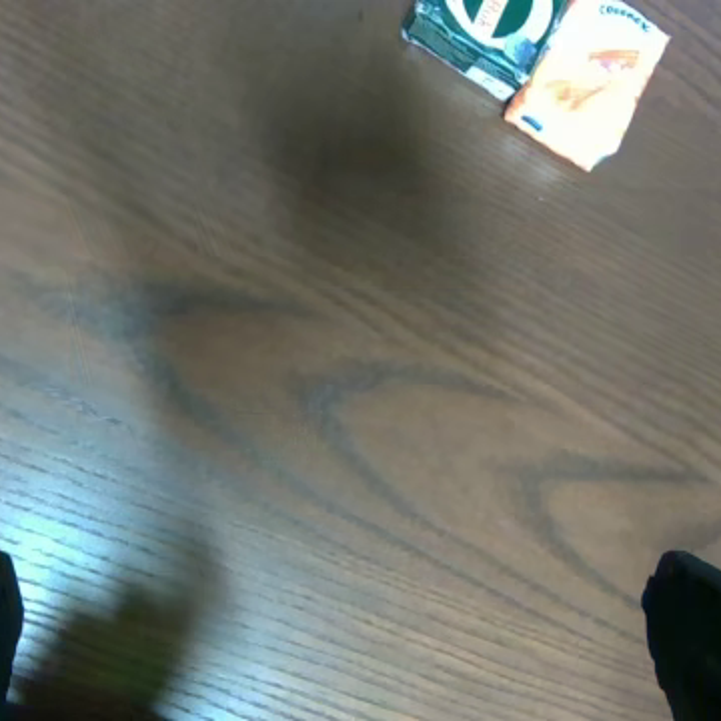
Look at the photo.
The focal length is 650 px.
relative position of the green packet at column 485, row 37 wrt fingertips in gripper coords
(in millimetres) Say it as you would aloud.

right seventy-two millimetres / up seventy-six millimetres / forward two hundred fifty-six millimetres

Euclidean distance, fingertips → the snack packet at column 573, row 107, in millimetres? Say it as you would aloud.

two hundred seventy-seven millimetres

